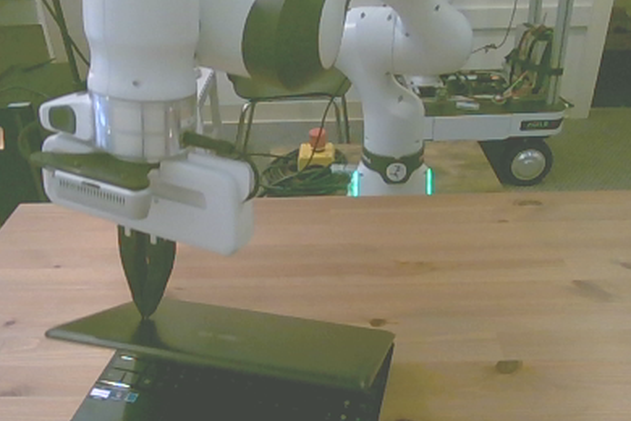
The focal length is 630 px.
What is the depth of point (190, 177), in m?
0.509
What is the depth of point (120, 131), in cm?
48.6
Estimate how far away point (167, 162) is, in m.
0.512
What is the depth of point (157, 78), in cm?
47.5
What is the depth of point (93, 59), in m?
0.479
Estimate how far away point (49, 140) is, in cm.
54.0
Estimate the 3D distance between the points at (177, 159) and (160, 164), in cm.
1.5
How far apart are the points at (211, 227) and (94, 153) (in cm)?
11.8
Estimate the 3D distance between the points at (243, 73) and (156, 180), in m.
0.117
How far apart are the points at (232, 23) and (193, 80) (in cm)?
5.4
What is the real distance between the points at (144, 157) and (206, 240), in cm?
8.4
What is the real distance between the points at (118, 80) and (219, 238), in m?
0.146
